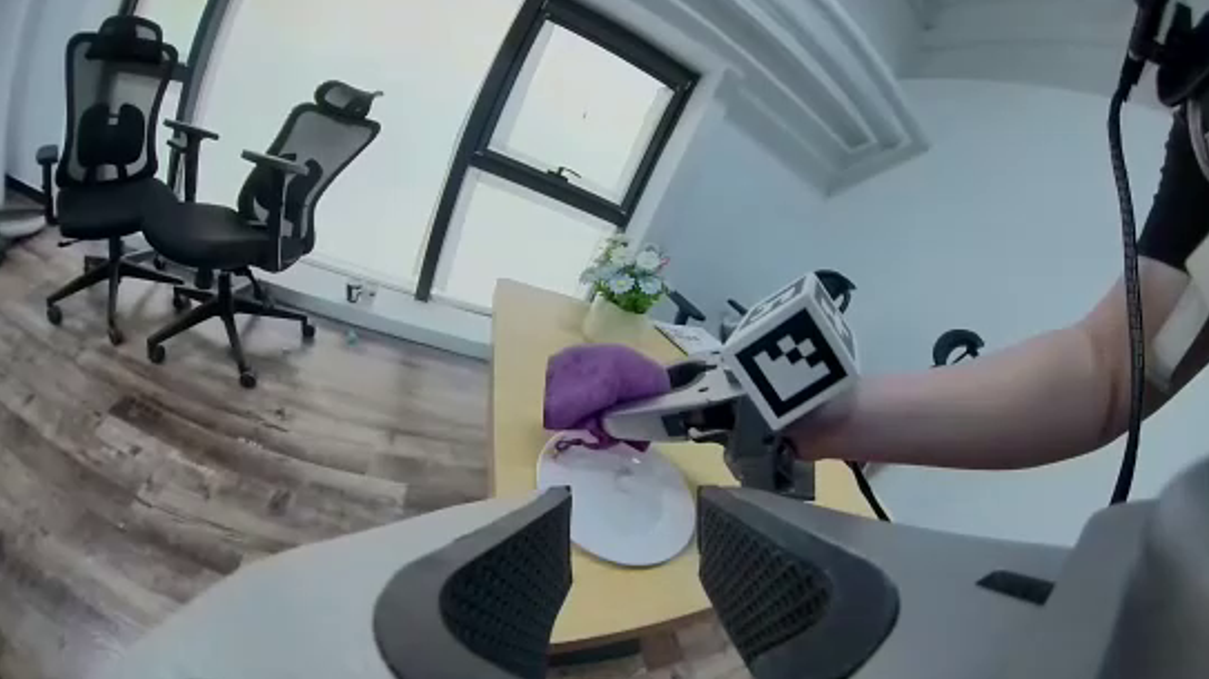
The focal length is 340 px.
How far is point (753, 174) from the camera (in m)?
1.706
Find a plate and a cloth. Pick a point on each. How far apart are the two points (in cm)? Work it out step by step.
Plate: pixel (631, 513), depth ~ 26.9 cm
Cloth: pixel (597, 384), depth ~ 26.5 cm
Offset across the image ~ 11.9 cm
Depth offset = 26.9 - 26.5 = 0.4 cm
Distance = sqrt(offset across the image**2 + depth offset**2) = sqrt(11.9**2 + 0.4**2) = 11.9 cm
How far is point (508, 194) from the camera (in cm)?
163.7
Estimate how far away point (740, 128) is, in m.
1.566
